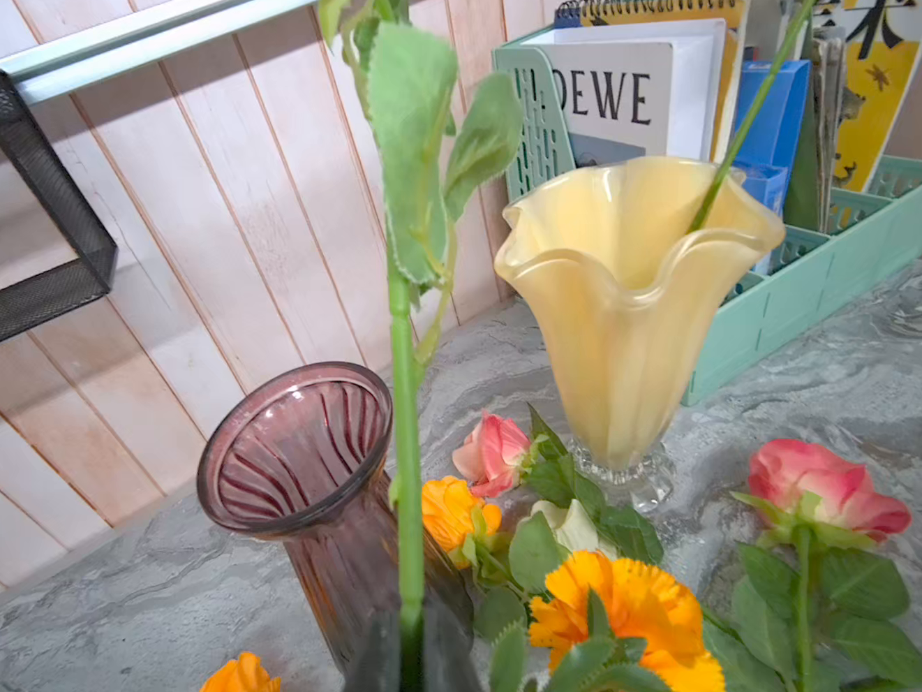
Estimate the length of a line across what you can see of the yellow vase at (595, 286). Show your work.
Actual span ≈ 12.5 cm
Edges: (508, 236), (701, 347)
Span in the image = √((701 − 508)² + (347 − 236)²) = 223 px
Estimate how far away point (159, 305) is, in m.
0.465
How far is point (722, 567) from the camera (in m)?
0.329
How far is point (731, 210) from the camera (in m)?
0.241
